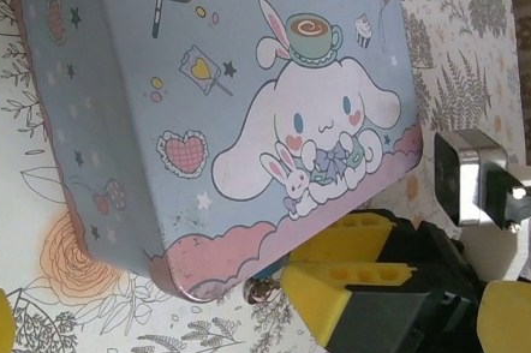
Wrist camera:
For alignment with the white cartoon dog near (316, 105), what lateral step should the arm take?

My estimate is 3.1 centimetres right.

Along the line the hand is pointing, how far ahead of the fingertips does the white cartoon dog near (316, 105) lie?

About 11.1 centimetres, forward only.

